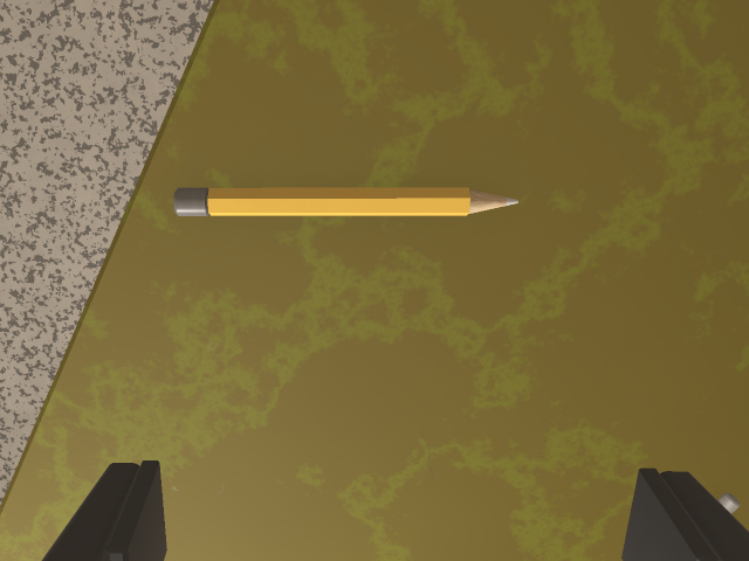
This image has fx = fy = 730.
Prompt: Report the horizontal and vertical correction that brings the gripper in line with the spot at pixel column 289, row 36.
Response: The offset is 2.4 centimetres left and 5.6 centimetres up.

Prompt: is the spot at pixel column 748, row 386 more right than the gripper fingers
Reply YES or NO.
Response: YES

Prompt: Along the gripper's axis, how far is the spot at pixel column 748, row 386 ahead of the jaws?
Response: The spot at pixel column 748, row 386 is 17.6 centimetres ahead.

Prompt: how much sideways and how much vertical for the gripper to target the pencil at column 335, row 201
Response: Adjust 0.8 centimetres left and 0.1 centimetres up.

Prompt: How far should I advance the hand so its fingertips are level with the pencil at column 335, row 201?
Response: Approximately 16.6 centimetres.

